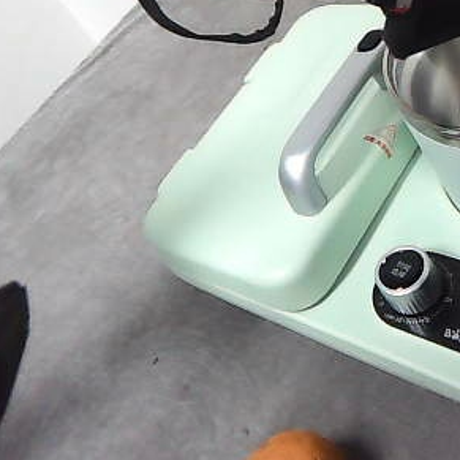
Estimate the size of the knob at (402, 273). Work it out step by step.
Real size: about 3.7 cm
Endpoints: (386, 254), (431, 305)
Size in the image = sqrt((431 - 386)^2 + (305 - 254)^2) = 68 px
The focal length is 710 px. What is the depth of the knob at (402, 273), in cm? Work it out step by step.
Depth = focal length * real size / size in the image = 710 * 3.7 / 68 = 38.6 cm
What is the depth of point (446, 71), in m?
0.424
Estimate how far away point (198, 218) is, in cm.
50.3
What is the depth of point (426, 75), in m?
0.422
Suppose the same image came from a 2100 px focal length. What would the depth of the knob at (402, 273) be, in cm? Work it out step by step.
Depth = focal length * real size / size in the image = 2100 * 3.7 / 68 = 114.3 cm
